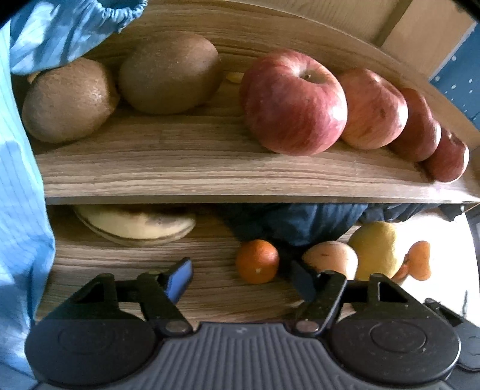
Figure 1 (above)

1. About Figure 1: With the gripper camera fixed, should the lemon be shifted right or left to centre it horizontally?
Left
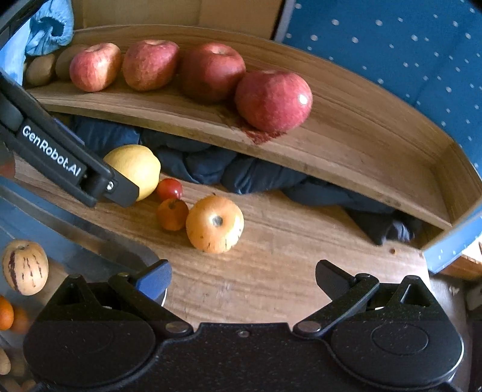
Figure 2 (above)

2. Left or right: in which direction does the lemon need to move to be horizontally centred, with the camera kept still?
Right
